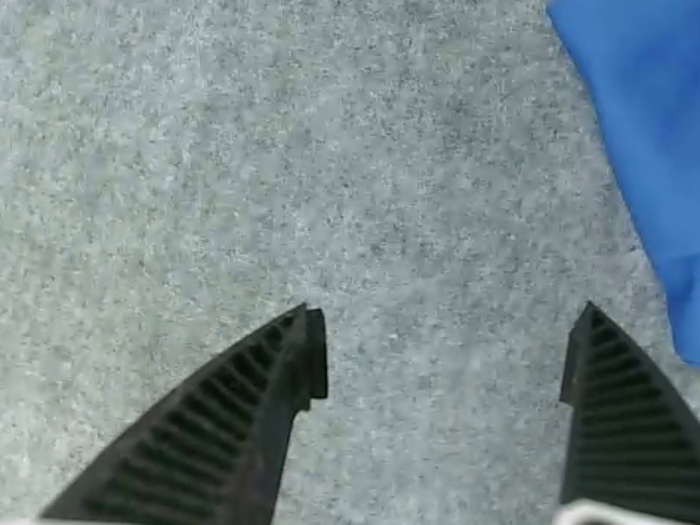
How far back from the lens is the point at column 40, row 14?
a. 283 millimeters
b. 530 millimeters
a
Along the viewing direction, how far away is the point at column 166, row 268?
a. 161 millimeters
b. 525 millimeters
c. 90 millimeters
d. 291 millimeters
d
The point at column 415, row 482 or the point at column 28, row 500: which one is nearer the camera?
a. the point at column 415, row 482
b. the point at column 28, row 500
a
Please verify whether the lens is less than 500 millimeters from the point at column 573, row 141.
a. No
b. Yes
b
